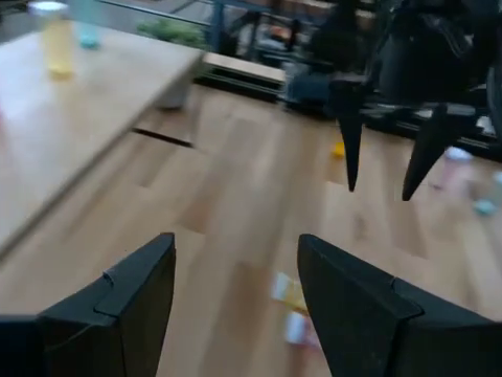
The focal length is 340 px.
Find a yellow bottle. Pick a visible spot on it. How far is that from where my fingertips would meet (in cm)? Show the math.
Where the fingertips would meet: pixel (243, 250), depth ≈ 11.0 cm
Yellow bottle: pixel (60, 53), depth ≈ 31.8 cm
Forward = object depth - fingertip depth = 31.8 - 11.0 = 20.8 cm
Right of the fingertips ≈ -15.4 cm
Down from the fingertips ≈ -14.9 cm
Distance = √(forward² + right² + down²) = √(20.8² + (-15.4)² + (-14.9)²) = 29.9 cm
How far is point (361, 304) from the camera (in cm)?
7.1
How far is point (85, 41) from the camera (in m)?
0.387
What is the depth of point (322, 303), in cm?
8.9
